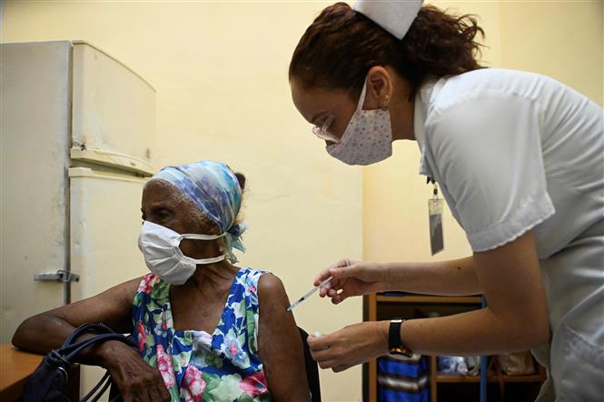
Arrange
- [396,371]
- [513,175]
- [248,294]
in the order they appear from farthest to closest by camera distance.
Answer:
1. [396,371]
2. [248,294]
3. [513,175]

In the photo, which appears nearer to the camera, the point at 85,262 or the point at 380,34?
the point at 380,34

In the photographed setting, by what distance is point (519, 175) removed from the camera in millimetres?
636

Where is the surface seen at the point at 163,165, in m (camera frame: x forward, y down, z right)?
(2.59, -0.21, -0.83)

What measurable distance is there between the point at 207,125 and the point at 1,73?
1034 millimetres

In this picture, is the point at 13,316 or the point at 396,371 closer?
the point at 13,316

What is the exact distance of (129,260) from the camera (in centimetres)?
212

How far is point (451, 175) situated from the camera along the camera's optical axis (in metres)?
0.68

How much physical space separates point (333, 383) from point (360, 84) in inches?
80.3

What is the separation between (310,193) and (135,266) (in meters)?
1.03

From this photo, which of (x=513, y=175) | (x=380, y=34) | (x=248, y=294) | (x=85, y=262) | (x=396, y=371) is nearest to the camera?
(x=513, y=175)

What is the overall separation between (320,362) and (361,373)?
1.74 metres

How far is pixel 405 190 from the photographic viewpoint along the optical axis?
2742 millimetres

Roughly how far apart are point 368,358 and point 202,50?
2283mm

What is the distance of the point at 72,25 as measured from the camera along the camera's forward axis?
2.64 metres

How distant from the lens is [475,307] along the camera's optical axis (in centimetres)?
254

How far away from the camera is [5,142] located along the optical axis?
1.88 metres

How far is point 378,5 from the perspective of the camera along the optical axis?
2.63ft

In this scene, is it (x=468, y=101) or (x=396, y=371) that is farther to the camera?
(x=396, y=371)

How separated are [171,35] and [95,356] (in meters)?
2.07

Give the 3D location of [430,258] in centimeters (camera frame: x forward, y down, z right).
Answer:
(270, 36, 81)

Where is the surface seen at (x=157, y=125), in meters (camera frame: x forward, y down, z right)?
(2.60, -0.45, -0.87)

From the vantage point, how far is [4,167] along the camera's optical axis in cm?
188
